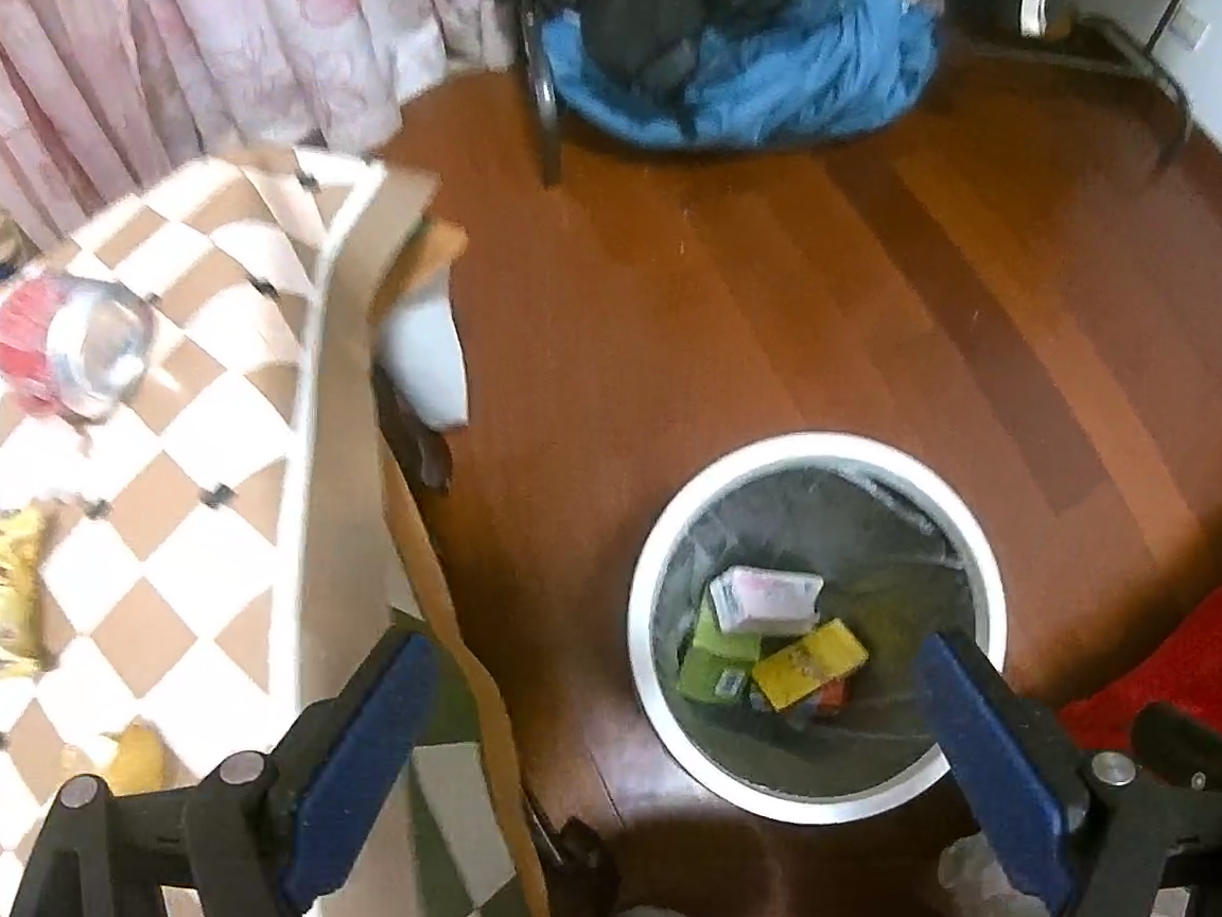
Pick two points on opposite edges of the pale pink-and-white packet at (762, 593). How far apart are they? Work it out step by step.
Real size: about 5.4 cm
Edge pixels: (759, 633), (765, 569)
Size in pixels = sqrt((765 - 759)^2 + (633 - 569)^2) = 64 px
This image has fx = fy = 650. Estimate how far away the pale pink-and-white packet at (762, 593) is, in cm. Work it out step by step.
Distance from the camera = focal length * real size / size in pixels = 650 * 5.4 / 64 = 54.8 cm
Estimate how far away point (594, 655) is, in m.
0.620
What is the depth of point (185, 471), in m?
0.223
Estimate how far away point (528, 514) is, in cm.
67.7
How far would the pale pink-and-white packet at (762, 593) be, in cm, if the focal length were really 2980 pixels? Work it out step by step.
Distance from the camera = focal length * real size / size in pixels = 2980 * 5.4 / 64 = 251.4 cm
